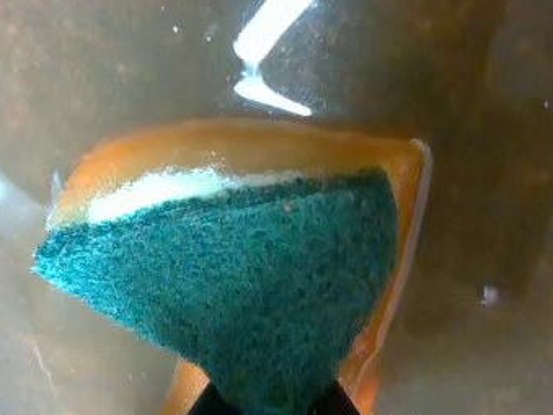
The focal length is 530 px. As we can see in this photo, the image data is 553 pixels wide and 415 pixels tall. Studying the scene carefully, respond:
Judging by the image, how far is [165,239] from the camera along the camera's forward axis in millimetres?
77

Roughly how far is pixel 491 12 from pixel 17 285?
10.0cm

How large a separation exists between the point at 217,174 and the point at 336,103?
2.1 centimetres

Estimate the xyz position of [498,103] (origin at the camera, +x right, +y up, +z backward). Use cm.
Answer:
(3.2, 1.5, -7.7)

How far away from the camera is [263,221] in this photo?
75mm

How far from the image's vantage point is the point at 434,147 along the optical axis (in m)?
0.081

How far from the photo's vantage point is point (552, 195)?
8.2 centimetres

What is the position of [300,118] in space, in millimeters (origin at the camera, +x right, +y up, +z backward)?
(4, 14, -83)

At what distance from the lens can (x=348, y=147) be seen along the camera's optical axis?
0.082 metres

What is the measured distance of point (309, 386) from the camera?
0.265 feet

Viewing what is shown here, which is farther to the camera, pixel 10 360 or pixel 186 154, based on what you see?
pixel 10 360

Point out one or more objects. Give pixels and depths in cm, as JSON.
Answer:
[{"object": "green-and-yellow sponge", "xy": [243, 278], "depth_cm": 7.7}]

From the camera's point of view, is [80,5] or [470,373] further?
[470,373]

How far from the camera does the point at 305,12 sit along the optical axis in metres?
0.075

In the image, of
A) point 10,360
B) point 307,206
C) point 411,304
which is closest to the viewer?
point 307,206

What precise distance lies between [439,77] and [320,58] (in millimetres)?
18

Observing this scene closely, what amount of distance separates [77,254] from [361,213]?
0.141 ft

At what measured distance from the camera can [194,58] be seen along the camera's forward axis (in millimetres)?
81
